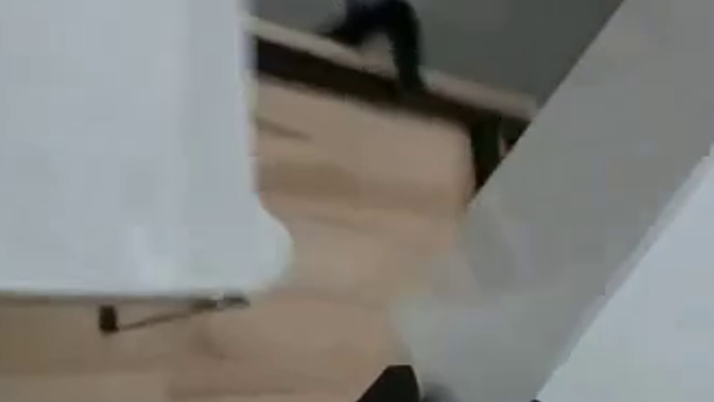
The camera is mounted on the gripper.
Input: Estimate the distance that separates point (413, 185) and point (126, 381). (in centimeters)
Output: About 31.8 centimetres.
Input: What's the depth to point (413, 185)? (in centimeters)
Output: About 65.6 centimetres.
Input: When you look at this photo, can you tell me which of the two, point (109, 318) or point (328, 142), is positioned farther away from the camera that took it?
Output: Point (328, 142).
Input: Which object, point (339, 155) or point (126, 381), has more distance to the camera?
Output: Point (339, 155).
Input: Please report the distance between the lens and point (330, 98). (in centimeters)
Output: About 61.5 centimetres.
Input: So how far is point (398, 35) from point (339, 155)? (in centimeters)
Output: About 12.4 centimetres.
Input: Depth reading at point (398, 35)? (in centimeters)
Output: About 64.3 centimetres.
